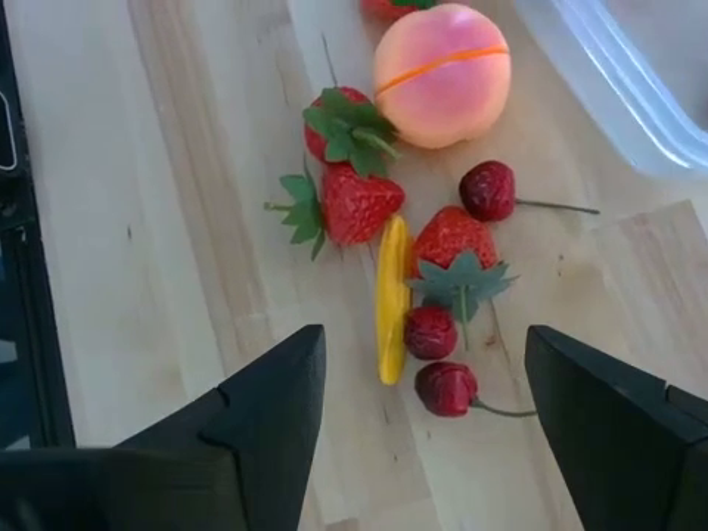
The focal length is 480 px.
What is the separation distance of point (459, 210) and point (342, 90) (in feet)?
0.207

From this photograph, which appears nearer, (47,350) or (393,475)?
(393,475)

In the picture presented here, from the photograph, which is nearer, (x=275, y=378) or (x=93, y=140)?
(x=275, y=378)

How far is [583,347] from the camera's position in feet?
0.295

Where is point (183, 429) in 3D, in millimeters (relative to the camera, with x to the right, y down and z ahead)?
(-21, 21, 63)

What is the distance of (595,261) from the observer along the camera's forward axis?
184 millimetres

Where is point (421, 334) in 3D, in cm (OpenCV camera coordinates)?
(2.5, 2.5, 17.6)

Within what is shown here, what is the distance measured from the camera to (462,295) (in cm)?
17.7

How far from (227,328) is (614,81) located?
19.4cm

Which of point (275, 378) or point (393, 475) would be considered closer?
point (275, 378)

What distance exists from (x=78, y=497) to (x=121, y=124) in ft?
0.763

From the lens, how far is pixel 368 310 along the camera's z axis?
19.9cm

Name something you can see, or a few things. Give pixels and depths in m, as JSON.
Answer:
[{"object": "yellow slice", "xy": [393, 295], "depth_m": 0.186}, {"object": "peach ball", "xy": [440, 56], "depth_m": 0.163}]

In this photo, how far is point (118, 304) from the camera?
22.1cm

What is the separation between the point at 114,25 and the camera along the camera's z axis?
244 mm

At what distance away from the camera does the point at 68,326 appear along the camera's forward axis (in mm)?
224

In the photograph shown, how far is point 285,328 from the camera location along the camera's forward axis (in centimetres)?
20.5

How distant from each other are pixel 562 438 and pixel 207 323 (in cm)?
16.1
